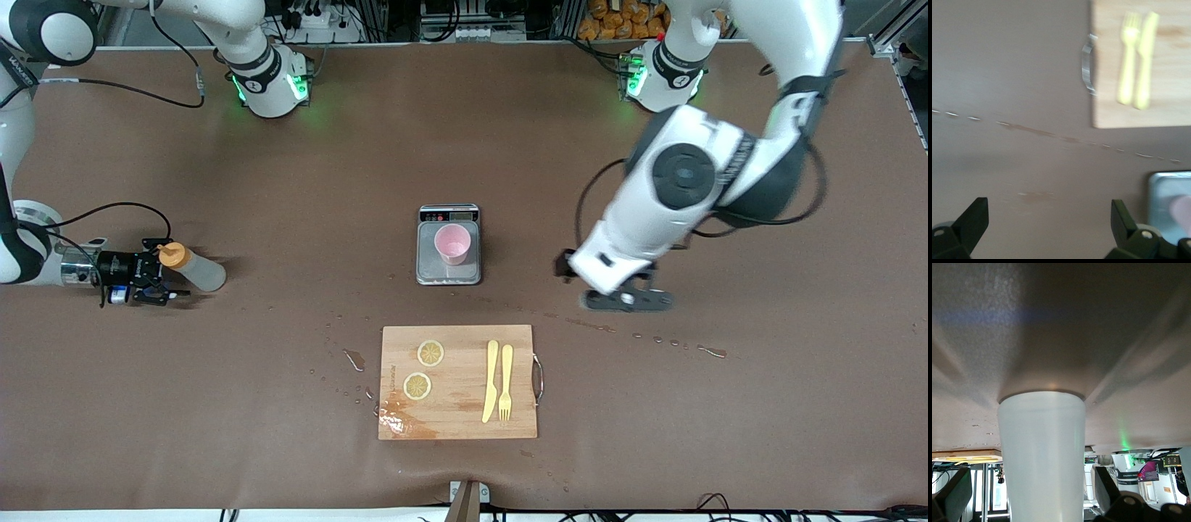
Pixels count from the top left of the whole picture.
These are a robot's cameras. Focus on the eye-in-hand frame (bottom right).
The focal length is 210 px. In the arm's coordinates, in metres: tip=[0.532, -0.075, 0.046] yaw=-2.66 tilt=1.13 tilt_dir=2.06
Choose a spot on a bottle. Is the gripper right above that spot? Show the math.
Bottle: at (1041, 451)
Going straight down, the gripper lands at: (1032, 406)
Error right in the image ≈ 0.007 m
Error up in the image ≈ 0.029 m (as if seen from straight overhead; perspective puts the point's pixel below the landing spot)
Image right, in the arm's axes = (cos(yaw), sin(yaw)) = (cos(-2.66), sin(-2.66)) = (-0.886, -0.463)
Image up, in the arm's axes = (-sin(yaw), cos(yaw)) = (0.463, -0.886)
Move = error right × image right + error up × image up = 0.007 × (-0.886, -0.463) + 0.029 × (0.463, -0.886) = (0.007, -0.029) m
New position = tip + move = (0.532, -0.075) + (0.007, -0.029) = (0.539, -0.104) m
Length of the move = √(0.007² + (-0.029)²) = 0.030 m
Lined up (within 0.02 m)? 0.030 ≥ 0.02, so no
